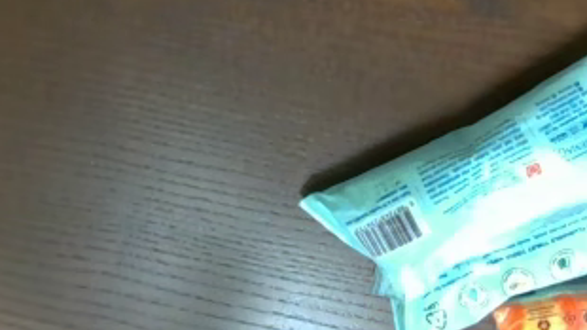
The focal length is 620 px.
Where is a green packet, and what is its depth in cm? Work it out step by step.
Pixel: (519, 205)
Endpoints: (466, 127), (547, 286)
Size in pixels = √((547 − 466)² + (286 − 127)²) = 178 px
Real size ≈ 6.8 cm
Distance from the camera = focal length × real size ÷ size in pixels = 620 × 6.8 ÷ 178 = 23.7 cm
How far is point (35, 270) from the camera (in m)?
0.273
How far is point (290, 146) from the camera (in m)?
0.252
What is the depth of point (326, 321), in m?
0.273
